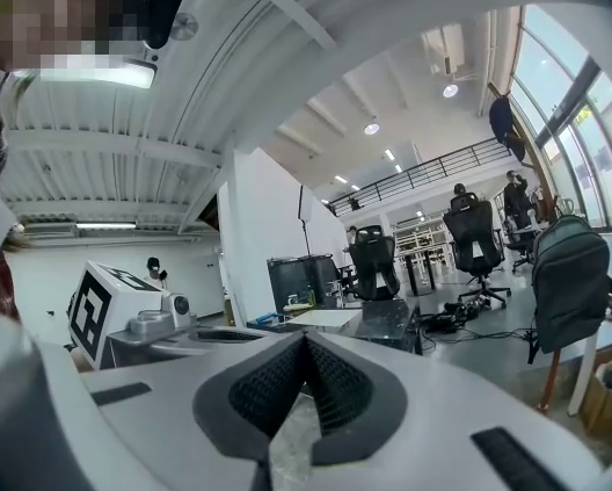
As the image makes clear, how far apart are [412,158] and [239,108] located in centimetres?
667.2

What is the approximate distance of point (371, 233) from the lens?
1841 millimetres

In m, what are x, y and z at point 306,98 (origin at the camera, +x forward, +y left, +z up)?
(1.347, -0.007, 1.369)

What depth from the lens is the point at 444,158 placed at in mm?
4839

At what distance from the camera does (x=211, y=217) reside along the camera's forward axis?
3526mm

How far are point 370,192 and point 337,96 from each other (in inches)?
143.48

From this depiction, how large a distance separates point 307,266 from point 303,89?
6.942ft

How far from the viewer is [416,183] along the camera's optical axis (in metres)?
5.499

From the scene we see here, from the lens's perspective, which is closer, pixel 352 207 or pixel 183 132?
pixel 183 132

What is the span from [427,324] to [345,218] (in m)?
5.922

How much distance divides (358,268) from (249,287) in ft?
3.935

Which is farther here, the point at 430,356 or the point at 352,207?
the point at 352,207

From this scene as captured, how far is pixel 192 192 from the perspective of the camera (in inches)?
113.25

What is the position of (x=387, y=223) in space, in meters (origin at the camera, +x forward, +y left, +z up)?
(6.250, -3.094, 0.841)

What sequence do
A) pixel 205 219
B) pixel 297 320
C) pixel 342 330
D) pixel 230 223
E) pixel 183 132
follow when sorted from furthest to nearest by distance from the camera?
1. pixel 205 219
2. pixel 230 223
3. pixel 183 132
4. pixel 297 320
5. pixel 342 330

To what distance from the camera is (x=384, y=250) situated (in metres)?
1.788

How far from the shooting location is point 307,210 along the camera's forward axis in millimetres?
2109

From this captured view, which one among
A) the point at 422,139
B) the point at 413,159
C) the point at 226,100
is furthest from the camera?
the point at 413,159

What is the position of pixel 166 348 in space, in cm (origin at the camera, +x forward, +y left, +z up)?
(8.7, 9.3, -6.8)

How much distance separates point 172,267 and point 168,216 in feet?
4.152

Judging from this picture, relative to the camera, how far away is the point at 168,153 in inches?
63.94

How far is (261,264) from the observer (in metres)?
1.818
